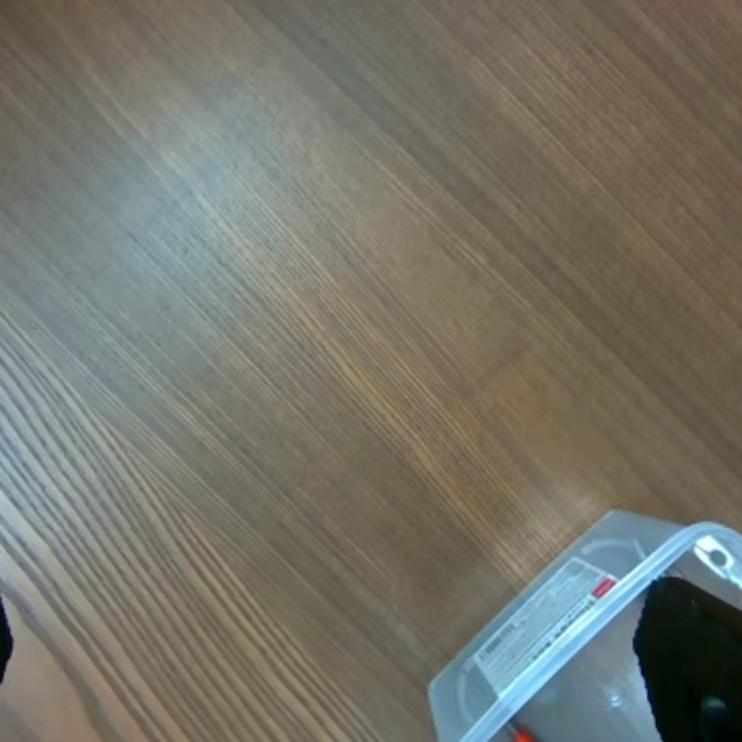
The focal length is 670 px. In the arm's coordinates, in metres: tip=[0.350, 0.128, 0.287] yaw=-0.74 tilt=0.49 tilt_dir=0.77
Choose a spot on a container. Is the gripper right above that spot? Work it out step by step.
Container: pixel (545, 670)
Spot straight below the gripper: (311, 444)
Gap right in the image ≈ 0.106 m
Gap up in the image ≈ -0.093 m
Image right, in the arm's axes = (cos(yaw), sin(yaw)) = (cos(-0.74), sin(-0.74)) = (0.738, -0.674)
Image up, in the arm's axes = (-sin(yaw), cos(yaw)) = (0.674, 0.738)
Move = gap right × image right + gap up × image up = 0.106 × (0.738, -0.674) + (-0.093) × (0.674, 0.738) = (0.016, -0.140) m
New position = tip + move = (0.350, 0.128) + (0.016, -0.140) = (0.366, -0.012) m
Distance to move = √(0.016² + (-0.140)²) = 0.141 m
Lined up (within 0.02 m)? 0.141 ≥ 0.02, so no
